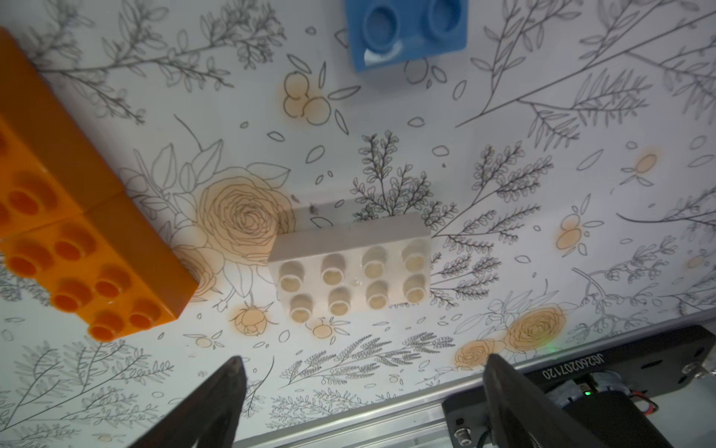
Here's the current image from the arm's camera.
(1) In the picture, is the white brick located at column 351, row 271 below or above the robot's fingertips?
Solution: above
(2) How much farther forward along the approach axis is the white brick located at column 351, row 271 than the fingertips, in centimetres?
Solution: 1.8 cm
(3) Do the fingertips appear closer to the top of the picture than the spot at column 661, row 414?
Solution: yes
